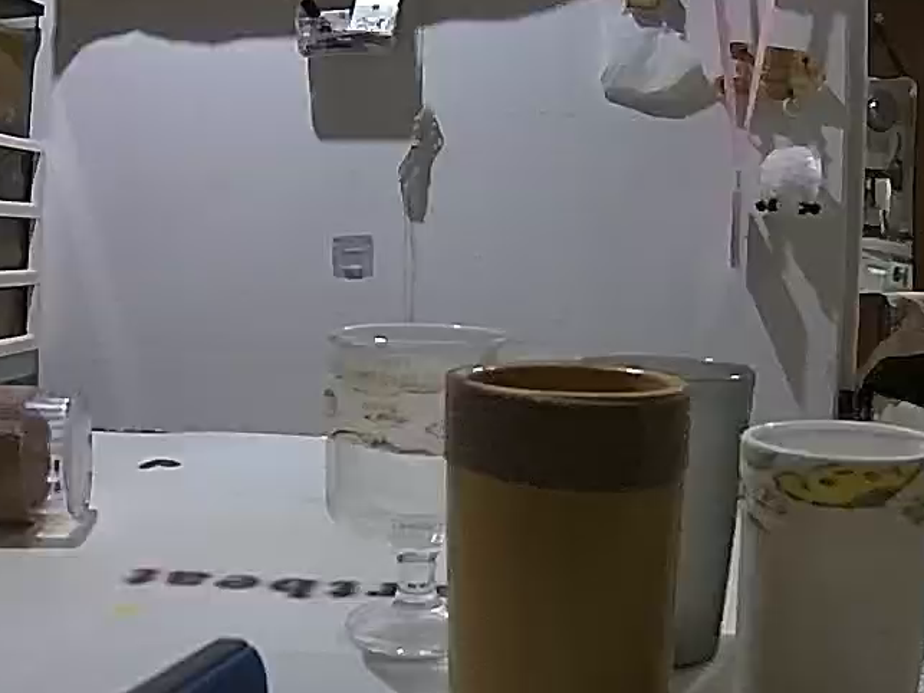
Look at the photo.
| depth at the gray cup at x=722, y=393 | 379 mm |
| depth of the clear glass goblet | 375 mm |
